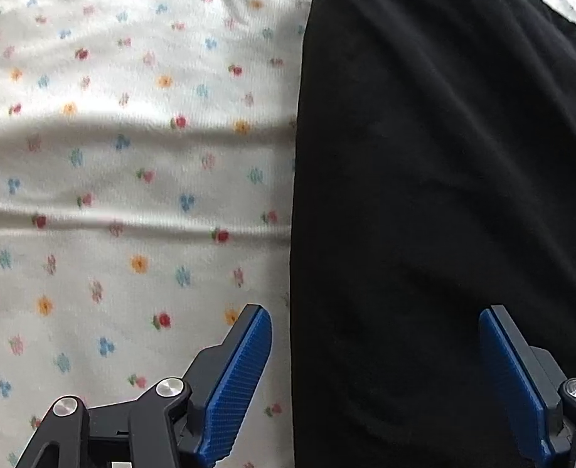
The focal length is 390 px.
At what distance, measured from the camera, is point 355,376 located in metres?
0.129

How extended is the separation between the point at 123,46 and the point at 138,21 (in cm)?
1.9

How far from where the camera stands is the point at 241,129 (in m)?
0.168

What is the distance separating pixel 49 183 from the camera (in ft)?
0.450

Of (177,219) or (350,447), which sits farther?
(177,219)

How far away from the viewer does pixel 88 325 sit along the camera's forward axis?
0.433ft

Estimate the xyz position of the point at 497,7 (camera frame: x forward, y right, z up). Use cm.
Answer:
(14.8, 10.0, 11.5)

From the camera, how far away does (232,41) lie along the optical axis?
17.8 centimetres

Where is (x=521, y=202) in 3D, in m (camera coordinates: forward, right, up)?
(0.140, 0.098, 0.013)

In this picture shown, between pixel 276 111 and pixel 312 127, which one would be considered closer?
pixel 312 127

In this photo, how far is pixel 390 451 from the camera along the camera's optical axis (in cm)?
12.3

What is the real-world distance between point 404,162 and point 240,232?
0.234 feet

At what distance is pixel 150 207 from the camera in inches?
5.89

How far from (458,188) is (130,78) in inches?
6.00

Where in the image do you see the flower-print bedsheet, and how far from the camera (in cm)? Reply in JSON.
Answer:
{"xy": [54, 149], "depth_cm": 14.0}

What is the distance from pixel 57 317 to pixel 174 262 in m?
0.054

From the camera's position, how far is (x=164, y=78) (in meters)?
0.163

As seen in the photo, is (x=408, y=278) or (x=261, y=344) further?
(x=408, y=278)
